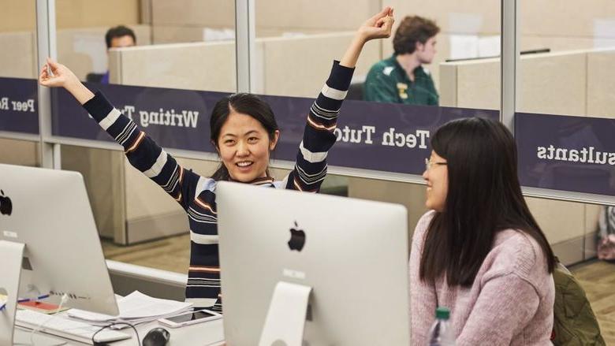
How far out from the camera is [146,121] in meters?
4.57

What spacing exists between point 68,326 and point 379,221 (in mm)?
1216

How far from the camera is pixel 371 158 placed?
12.8 ft

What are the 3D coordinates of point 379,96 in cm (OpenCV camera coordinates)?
(29, -31, 406)

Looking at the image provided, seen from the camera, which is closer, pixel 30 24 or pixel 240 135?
pixel 240 135

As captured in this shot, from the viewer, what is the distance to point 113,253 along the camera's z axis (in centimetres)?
543

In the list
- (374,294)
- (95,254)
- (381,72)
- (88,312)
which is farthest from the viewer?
(381,72)

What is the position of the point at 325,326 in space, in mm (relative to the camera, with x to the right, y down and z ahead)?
(36, 314, 2061)

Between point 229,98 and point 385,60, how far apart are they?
1718 mm

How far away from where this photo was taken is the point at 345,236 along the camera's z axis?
1.97 meters

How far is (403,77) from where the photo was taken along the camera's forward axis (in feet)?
13.8

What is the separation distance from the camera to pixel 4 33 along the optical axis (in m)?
5.32

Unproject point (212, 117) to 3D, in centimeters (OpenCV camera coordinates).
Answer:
(-27, -16, 291)

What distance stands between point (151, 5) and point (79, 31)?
47 centimetres

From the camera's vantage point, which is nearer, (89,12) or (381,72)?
(381,72)

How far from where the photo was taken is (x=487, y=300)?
220 cm

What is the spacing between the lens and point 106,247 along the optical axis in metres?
5.48

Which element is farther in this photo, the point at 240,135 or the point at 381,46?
the point at 381,46

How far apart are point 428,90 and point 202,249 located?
146 cm

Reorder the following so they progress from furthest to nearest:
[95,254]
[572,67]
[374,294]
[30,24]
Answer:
1. [30,24]
2. [572,67]
3. [95,254]
4. [374,294]

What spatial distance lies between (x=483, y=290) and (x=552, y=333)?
35 cm

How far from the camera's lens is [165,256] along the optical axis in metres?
5.05

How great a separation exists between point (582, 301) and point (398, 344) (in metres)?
0.73
